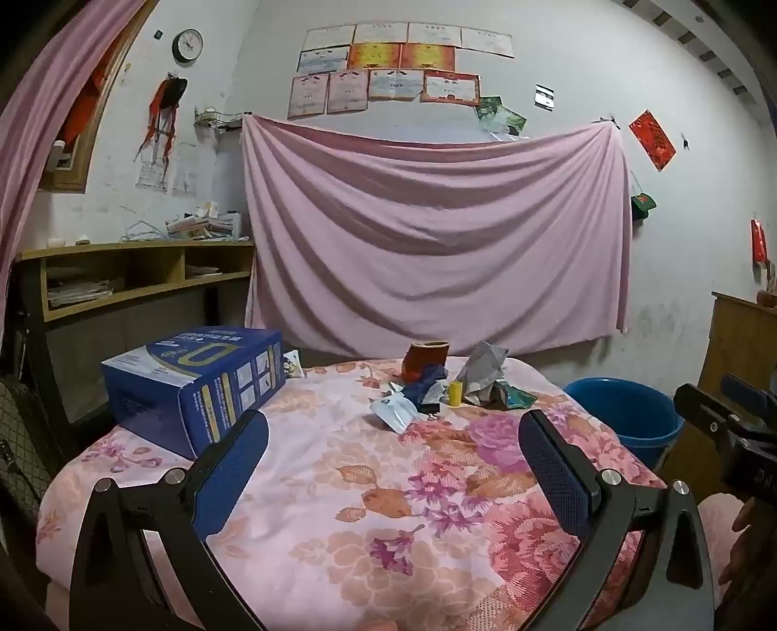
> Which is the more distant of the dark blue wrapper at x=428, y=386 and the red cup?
the red cup
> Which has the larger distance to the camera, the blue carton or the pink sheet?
the pink sheet
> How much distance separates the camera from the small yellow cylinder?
about 35.2 cm
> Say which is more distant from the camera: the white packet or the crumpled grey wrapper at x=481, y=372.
the crumpled grey wrapper
